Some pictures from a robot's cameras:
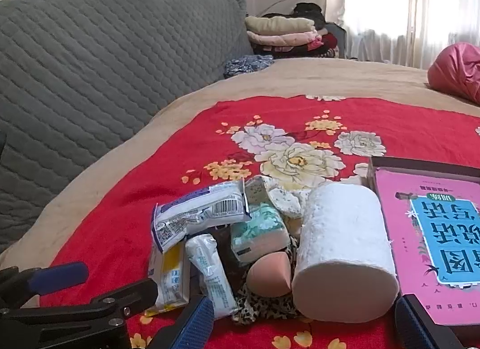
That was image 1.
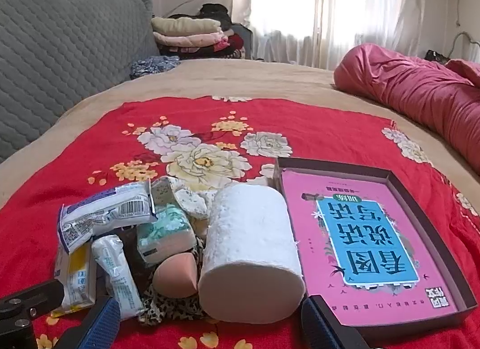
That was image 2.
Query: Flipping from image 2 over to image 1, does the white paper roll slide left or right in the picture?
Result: Right
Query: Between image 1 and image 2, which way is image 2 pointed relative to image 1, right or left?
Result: Right
